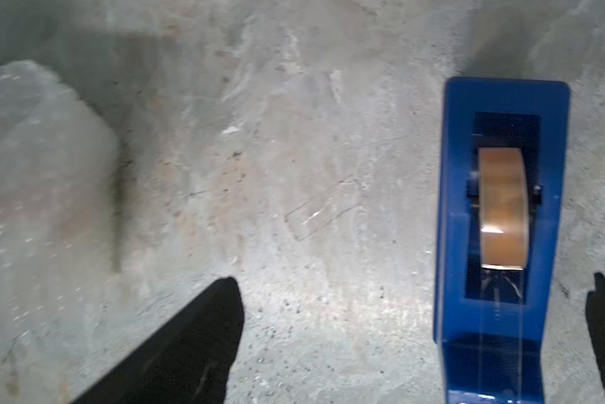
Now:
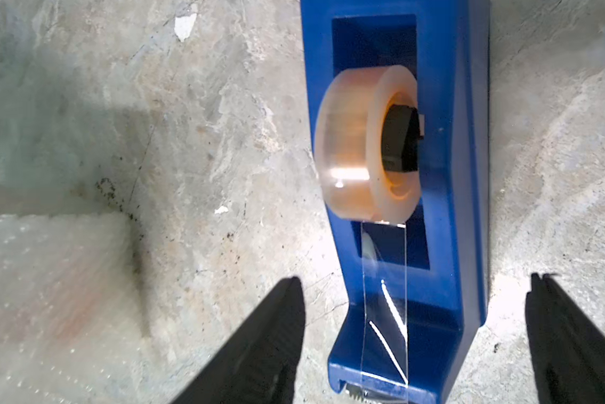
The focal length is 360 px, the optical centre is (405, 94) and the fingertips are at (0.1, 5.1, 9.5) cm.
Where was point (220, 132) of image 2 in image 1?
[240, 56]
